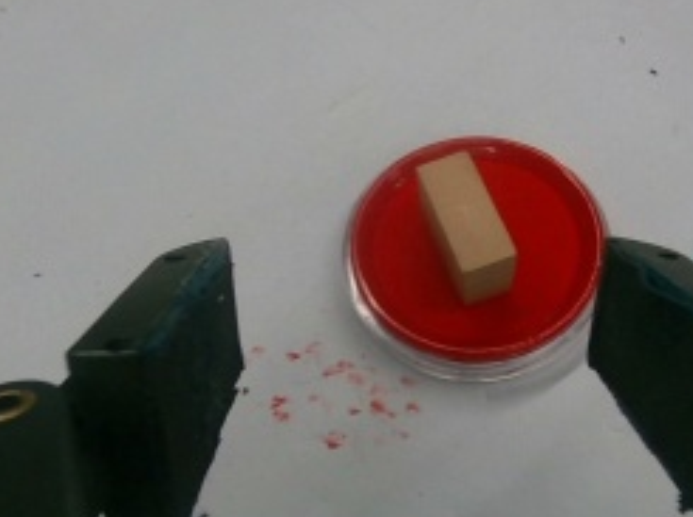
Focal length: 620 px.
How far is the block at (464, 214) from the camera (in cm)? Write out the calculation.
True span ≈ 4.0 cm
Endpoints: (441, 159), (497, 295)
Span in pixels = sqrt((497 - 441)^2 + (295 - 159)^2) = 147 px
Distance from the camera = focal length * true span / span in pixels = 620 * 4.0 / 147 = 16.9 cm
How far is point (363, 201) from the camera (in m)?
0.193
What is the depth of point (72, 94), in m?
0.247
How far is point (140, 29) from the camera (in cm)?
25.7
